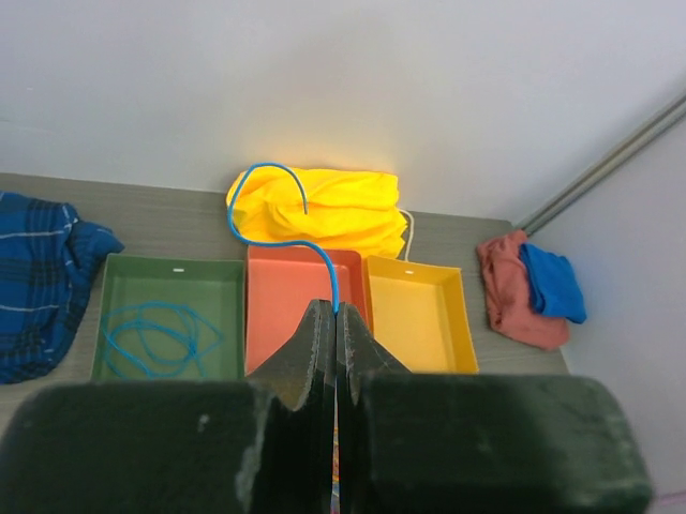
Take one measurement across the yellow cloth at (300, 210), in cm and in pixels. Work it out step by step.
Physical size ≈ 28.7 cm
Edges: (235, 207), (402, 215)
Size in pixels = √((402 - 235)² + (215 - 207)²) = 167 px
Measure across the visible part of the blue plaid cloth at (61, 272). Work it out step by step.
Physical size ≈ 20.9 cm
Edges: (61, 203), (61, 359)
Size in pixels = 359 - 203 = 156 px
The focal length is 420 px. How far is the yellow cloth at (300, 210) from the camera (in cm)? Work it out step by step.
Depth = focal length × physical size / size in pixels = 420 × 28.7 / 167 = 72.2 cm
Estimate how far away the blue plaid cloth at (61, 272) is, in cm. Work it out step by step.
Depth = focal length × physical size / size in pixels = 420 × 20.9 / 156 = 56.3 cm
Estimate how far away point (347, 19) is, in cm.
50.4
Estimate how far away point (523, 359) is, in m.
0.794
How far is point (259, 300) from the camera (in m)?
0.658
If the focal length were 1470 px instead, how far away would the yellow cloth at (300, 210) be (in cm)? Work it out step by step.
Depth = focal length × physical size / size in pixels = 1470 × 28.7 / 167 = 252.6 cm
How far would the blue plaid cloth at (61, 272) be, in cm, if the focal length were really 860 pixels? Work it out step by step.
Depth = focal length × physical size / size in pixels = 860 × 20.9 / 156 = 115.2 cm
